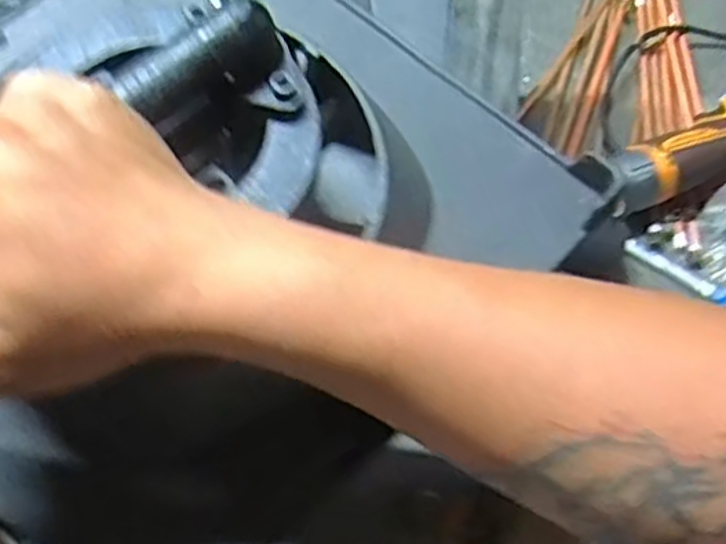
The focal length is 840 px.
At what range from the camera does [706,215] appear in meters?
0.78

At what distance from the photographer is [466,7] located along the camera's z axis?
19.35 inches

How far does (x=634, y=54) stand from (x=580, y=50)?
0.174ft

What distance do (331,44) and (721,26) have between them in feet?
2.13

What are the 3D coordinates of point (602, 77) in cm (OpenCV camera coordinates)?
(23.7, -19.4, 85.5)

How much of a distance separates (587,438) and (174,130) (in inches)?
7.98

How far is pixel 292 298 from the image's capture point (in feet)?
0.84

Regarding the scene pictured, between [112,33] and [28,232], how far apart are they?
159 mm

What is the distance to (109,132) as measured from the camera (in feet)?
0.89

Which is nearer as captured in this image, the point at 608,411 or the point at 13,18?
the point at 608,411

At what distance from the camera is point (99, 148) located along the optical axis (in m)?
0.27

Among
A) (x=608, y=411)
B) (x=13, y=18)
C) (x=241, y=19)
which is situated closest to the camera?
(x=608, y=411)

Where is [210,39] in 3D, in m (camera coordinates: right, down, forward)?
(-0.059, -0.090, 0.324)

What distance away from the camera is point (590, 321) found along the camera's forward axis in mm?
279

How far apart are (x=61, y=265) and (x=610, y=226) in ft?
1.85

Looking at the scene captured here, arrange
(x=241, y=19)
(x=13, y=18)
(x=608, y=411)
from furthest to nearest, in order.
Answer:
(x=13, y=18)
(x=241, y=19)
(x=608, y=411)

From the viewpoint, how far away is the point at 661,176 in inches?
29.03

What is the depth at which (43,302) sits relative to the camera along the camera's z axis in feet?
0.79

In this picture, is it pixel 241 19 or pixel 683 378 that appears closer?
pixel 683 378

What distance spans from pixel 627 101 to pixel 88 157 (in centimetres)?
69.1

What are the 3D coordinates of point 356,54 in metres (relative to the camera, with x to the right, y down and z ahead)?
(-0.004, -0.114, 0.441)

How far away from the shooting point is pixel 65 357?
248 millimetres
